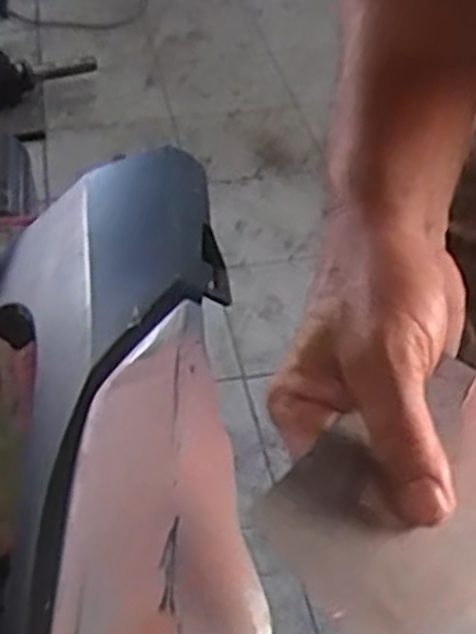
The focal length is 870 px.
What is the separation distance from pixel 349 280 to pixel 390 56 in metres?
0.102

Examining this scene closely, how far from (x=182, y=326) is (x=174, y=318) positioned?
1.1 centimetres

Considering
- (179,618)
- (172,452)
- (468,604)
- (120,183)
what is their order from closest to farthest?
(468,604)
(179,618)
(172,452)
(120,183)

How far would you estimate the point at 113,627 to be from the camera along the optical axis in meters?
0.331

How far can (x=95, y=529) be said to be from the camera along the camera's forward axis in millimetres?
371

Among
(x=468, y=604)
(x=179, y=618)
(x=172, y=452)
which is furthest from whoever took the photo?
(x=172, y=452)

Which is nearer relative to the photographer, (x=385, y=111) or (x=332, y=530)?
(x=332, y=530)

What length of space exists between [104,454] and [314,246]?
141.9 centimetres

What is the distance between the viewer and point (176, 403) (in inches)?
17.16

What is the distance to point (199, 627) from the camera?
0.339 m

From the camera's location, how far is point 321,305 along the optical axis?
337mm

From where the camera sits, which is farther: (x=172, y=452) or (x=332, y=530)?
(x=172, y=452)

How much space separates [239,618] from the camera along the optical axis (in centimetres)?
35.2

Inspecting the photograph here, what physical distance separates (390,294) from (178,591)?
14.6cm

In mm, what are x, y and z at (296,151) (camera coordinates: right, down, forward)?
(135, -383, 2120)

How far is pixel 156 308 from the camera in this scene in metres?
0.494

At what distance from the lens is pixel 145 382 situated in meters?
0.452

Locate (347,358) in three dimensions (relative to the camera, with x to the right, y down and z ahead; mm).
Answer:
(39, 15, 316)

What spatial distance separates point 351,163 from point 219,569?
177 mm

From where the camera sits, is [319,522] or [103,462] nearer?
[319,522]

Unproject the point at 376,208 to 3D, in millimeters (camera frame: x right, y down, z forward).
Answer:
(53, -41, 347)

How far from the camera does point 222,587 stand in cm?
36.0

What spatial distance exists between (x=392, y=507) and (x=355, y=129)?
0.152 m
